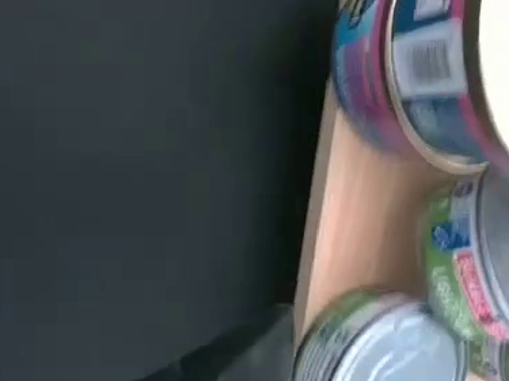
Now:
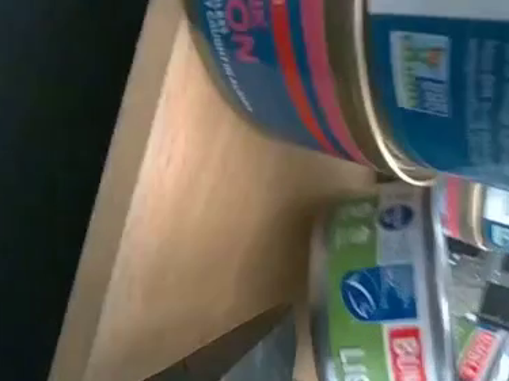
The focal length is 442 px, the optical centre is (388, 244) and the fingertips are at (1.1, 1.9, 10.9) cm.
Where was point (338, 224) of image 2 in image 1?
[432, 199]
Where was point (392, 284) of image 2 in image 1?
[457, 228]
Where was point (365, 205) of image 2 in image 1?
[448, 186]
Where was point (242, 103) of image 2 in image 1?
[373, 140]
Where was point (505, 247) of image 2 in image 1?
out of view
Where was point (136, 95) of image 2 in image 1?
[323, 149]
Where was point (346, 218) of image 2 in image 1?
[437, 195]
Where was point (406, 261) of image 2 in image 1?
[465, 214]
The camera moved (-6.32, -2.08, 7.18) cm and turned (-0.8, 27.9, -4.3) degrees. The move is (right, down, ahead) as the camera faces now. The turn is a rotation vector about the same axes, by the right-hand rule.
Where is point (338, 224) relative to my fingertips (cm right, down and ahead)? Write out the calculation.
Match in image 1: (432, 199)
Lens distortion: small
With the camera's turn undone = (432, 199) rotated by (0.8, -27.9, 4.3) degrees = (212, 184)
Parallax in x = 212 − 338 = -126 px
Pixels from centre = 212 − 388 = -176 px
Depth = (focal length × move right − pixels from centre × move ahead) / parallax = (442 × (-6.32) − (-176) × 7.18) / (-126) = (-2793.44 − (-1263.68)) / (-126) = -1529.76 / (-126) = 12.1 cm
Right of the camera = (x − centre x) × depth / focal length = (338 − 388) × 12.1 / 442 = -1.4 cm
Down from the camera = (y − centre y) × depth / focal length = (224 − 244) × 12.1 / 442 = -0.5 cm
From the fingertips = (right, down, depth) − fingertips = (-1.4, -0.5, 12.1) − (1.1, 1.9, 10.9) = (-2.5, -2.4, 1.2) cm
Would the fingertips close on that exact spot? no
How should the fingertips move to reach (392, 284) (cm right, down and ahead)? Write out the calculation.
Match in image 1: (457, 228)
Lens distortion: small
With the camera's turn undone = (457, 228) rotated by (0.8, -27.9, 4.3) degrees = (237, 218)
Parallax in x = 237 − 392 = -155 px
Pixels from centre = 237 − 388 = -151 px
Depth = (focal length × move right − pixels from centre × move ahead) / parallax = (442 × (-6.32) − (-151) × 7.18) / (-155) = (-2793.44 − (-1084.18)) / (-155) = -1709.26 / (-155) = 11.0 cm
Right of the camera = (x − centre x) × depth / focal length = (392 − 388) × 11.0 / 442 = 0.1 cm
Down from the camera = (y − centre y) × depth / focal length = (284 − 244) × 11.0 / 442 = 1.0 cm
From the fingertips = (right, down, depth) − fingertips = (0.1, 1.0, 11.0) − (1.1, 1.9, 10.9) = (-1.0, -0.9, 0.1) cm
Would the fingertips close on that exact spot? yes
